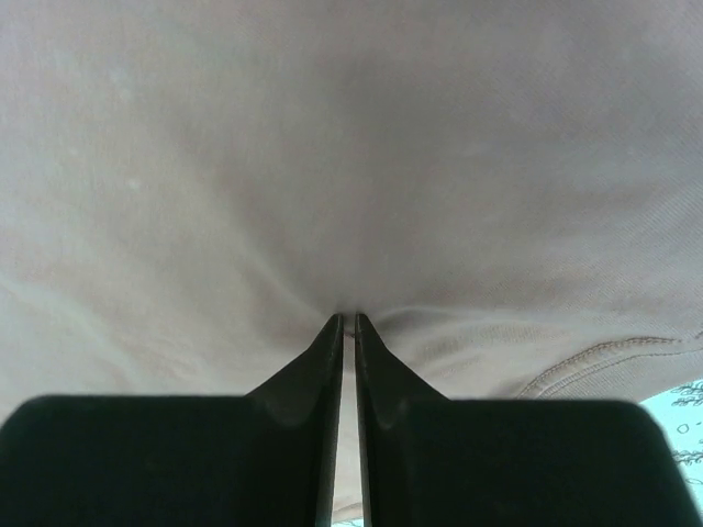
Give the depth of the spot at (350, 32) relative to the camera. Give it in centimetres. 9
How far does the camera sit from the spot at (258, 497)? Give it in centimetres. 3
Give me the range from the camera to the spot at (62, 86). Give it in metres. 0.11
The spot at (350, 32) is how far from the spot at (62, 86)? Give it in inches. 3
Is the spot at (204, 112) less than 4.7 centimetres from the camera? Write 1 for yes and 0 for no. 0
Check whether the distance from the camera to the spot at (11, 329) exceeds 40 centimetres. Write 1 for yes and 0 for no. 0
